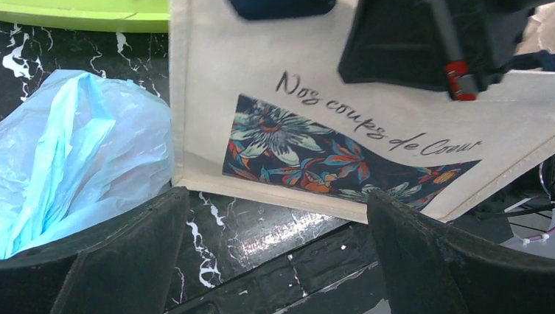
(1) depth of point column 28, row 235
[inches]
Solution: 7.1 inches
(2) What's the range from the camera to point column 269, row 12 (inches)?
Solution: 6.6 inches
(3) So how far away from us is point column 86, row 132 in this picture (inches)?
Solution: 7.7 inches
